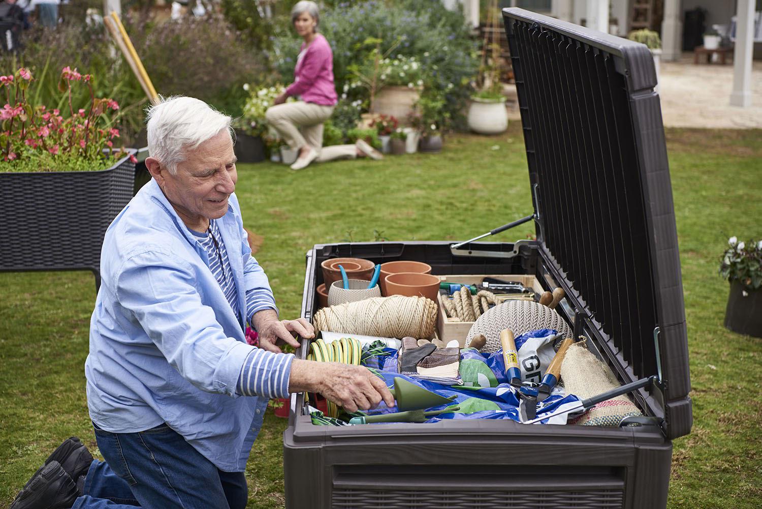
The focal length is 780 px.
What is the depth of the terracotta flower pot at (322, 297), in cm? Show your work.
Opposite edges: (320, 284), (324, 307)
Real span ≈ 9.7 cm
Span in the image = sqrt((324 - 320)^2 + (307 - 284)^2) = 23 px
Distance from the camera = focal length * real span / span in the image = 780 * 9.7 / 23 = 329.0 cm
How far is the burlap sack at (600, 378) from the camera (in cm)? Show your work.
Opposite edges: (566, 353), (617, 425)
Real span ≈ 24.2 cm
Span in the image = sqrt((617 - 566)^2 + (425 - 353)^2) = 88 px
Distance from the camera = focal length * real span / span in the image = 780 * 24.2 / 88 = 214.5 cm
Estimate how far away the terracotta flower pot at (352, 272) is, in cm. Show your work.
Opposite edges: (322, 275), (374, 264)
Real span ≈ 21.5 cm
Span in the image = sqrt((374 - 322)^2 + (275 - 264)^2) = 53 px
Distance from the camera = focal length * real span / span in the image = 780 * 21.5 / 53 = 316.4 cm
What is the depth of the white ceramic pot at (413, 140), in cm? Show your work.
Opposite edges: (411, 127), (414, 153)
Real span ≈ 32.8 cm
Span in the image = sqrt((414 - 411)^2 + (153 - 127)^2) = 26 px
Distance from the camera = focal length * real span / span in the image = 780 * 32.8 / 26 = 984.0 cm
